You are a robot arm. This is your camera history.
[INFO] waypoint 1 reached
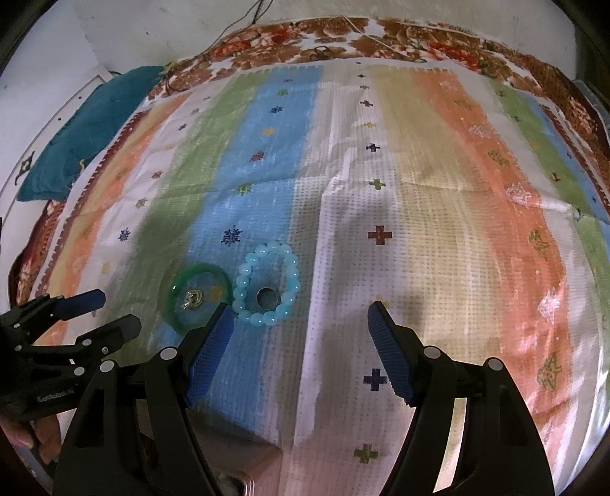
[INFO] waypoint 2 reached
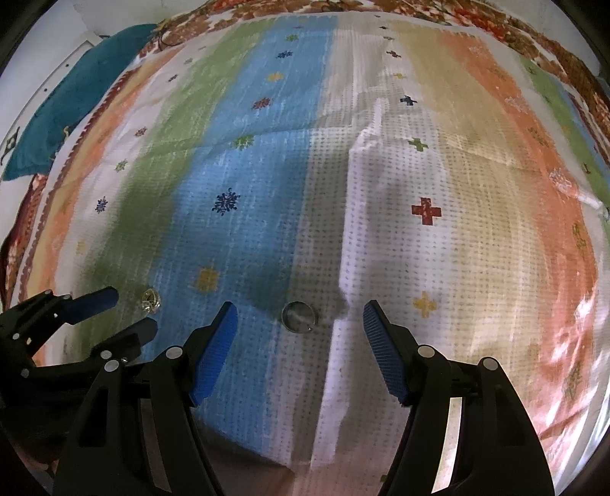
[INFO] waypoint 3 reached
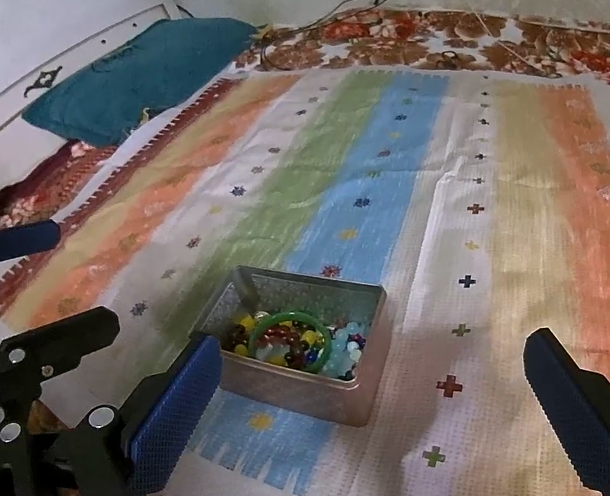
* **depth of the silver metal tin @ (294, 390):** 0.267m.
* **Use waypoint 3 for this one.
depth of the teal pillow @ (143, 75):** 0.847m.
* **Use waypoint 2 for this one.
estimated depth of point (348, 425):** 0.104m.
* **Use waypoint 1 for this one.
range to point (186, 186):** 0.279m.
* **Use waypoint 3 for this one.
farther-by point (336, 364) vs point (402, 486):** 0.097m.
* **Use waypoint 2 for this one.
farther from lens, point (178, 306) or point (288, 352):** Point (178, 306).
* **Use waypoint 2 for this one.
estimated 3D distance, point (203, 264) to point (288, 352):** 0.083m.
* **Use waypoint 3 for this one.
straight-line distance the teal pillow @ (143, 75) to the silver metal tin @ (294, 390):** 0.887m.
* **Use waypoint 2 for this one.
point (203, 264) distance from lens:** 0.154m.
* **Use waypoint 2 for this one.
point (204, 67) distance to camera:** 0.254m.
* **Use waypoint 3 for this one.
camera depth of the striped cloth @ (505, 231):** 0.379m.
